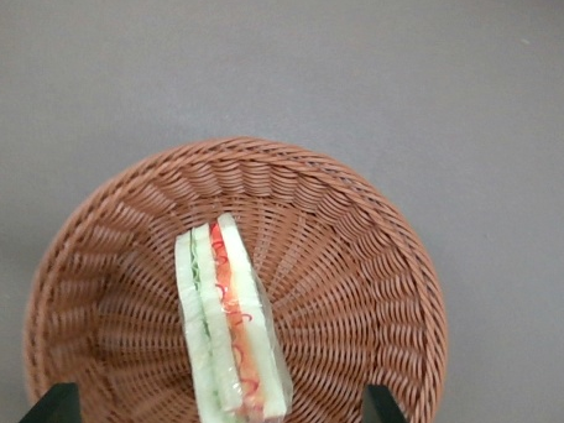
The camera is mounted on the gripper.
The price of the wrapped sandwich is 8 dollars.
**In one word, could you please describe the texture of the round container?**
Woven

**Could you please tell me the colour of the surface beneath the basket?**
Plain grey

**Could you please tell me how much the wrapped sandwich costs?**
8 dollars

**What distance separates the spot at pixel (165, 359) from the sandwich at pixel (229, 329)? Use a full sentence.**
A straight line from the spot at pixel (165, 359) to the sandwich at pixel (229, 329) would be 11.0 cm long.

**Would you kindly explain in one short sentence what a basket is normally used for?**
It is normally used for holding or carrying things.

